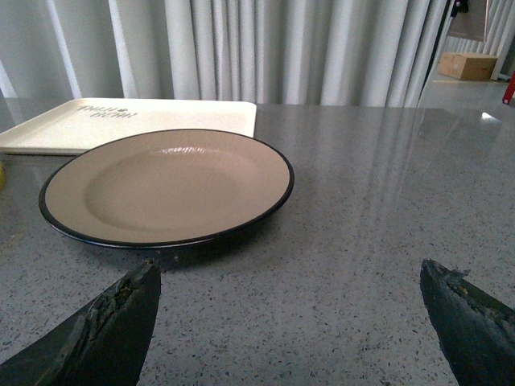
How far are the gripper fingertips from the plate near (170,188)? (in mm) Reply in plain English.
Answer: It's 256 millimetres.
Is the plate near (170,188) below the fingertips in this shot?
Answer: No.
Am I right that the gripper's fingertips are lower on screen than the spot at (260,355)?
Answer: No.
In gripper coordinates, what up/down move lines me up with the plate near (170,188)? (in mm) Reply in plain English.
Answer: It's 90 millimetres down in the gripper's frame.
